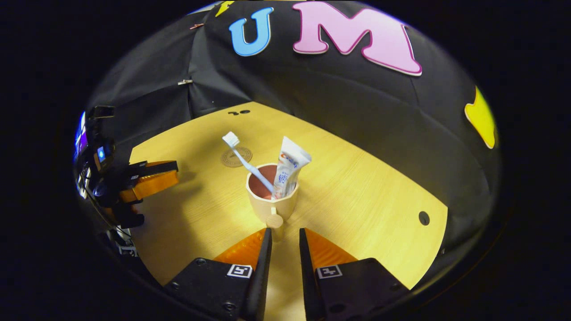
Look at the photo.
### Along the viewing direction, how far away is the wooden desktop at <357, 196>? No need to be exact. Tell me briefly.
The wooden desktop at <357, 196> sits about 11 in away.

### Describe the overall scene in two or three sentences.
A wide, round-edged view shows a light wooden table with a cup on it holding a toothbrush and a tube. Dark gripper jaws with orange parts reach in from the bottom, and another gripper with orange parts is at the left. Behind the table is a black cloth backdrop with large colourful letters.

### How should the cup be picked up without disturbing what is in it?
Keep it upright and lift slowly.

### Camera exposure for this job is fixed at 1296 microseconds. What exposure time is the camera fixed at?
1296 microseconds

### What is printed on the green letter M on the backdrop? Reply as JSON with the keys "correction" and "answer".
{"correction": "The letter M is pink, not green.", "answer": "No printing can be made out on it."}

